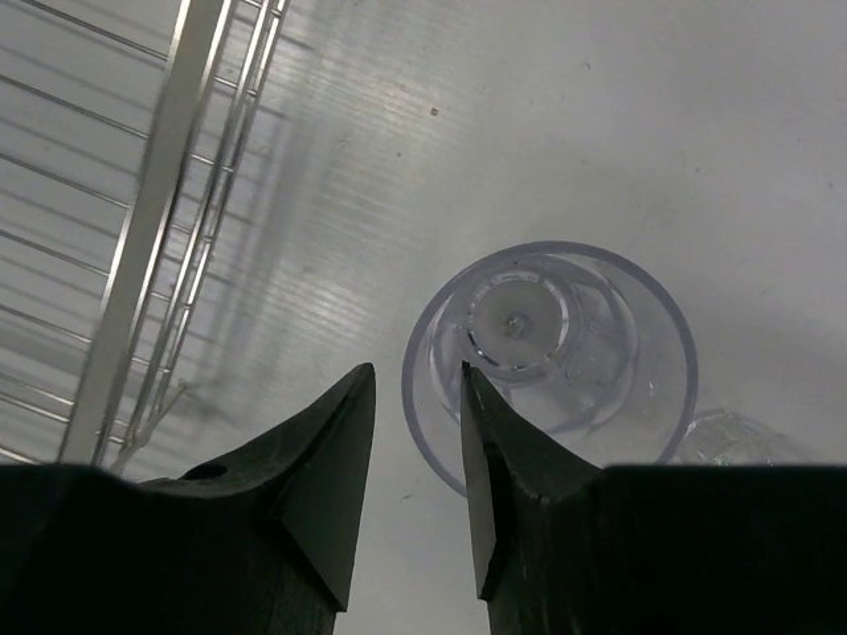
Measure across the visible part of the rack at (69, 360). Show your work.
True size ≈ 18.3 cm
Opposite edges: (144, 42), (144, 445)
Apparent size = 445 − 42 = 403 px
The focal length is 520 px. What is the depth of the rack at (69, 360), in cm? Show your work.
Distance from the camera = focal length × true size ÷ apparent size = 520 × 18.3 ÷ 403 = 23.6 cm
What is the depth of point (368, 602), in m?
0.269
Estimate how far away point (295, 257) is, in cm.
23.3
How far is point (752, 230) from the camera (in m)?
0.221
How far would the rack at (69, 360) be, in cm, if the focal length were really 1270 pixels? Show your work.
Distance from the camera = focal length × true size ÷ apparent size = 1270 × 18.3 ÷ 403 = 57.7 cm
